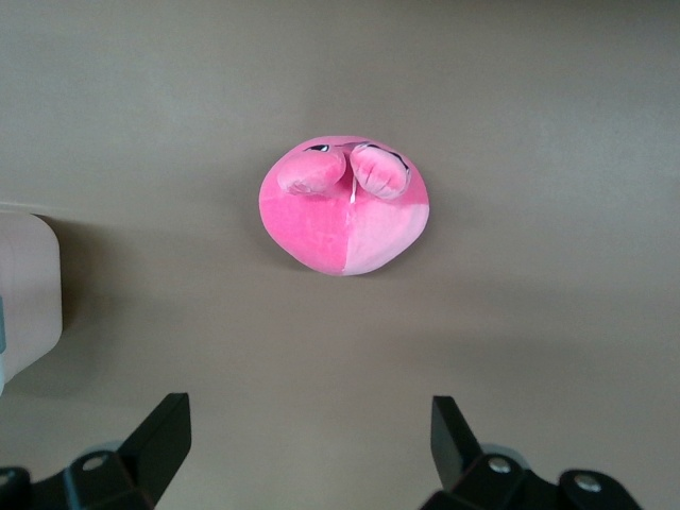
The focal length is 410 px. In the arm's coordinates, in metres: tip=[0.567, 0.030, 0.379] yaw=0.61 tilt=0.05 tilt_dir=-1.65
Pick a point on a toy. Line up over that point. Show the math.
Toy: pixel (345, 204)
Where the gripper would land: (337, 273)
Offset right in the image ≈ 0.009 m
Offset up in the image ≈ 0.073 m
Image right, in the arm's axes = (cos(yaw), sin(yaw)) = (cos(0.61), sin(0.61)) = (0.820, 0.573)
Image up, in the arm's axes = (-sin(yaw), cos(yaw)) = (-0.573, 0.820)
Move = offset right * image right + offset up * image up = 0.009 * (0.820, 0.573) + 0.073 * (-0.573, 0.820) = (-0.034, 0.065) m
New position = tip + move = (0.567, 0.030) + (-0.034, 0.065) = (0.533, 0.095) m
Length of the move = sqrt((-0.034)^2 + 0.065^2) = 0.073 m
Lined up before moving (within 0.02 m)? 0.073 >= 0.02, so no
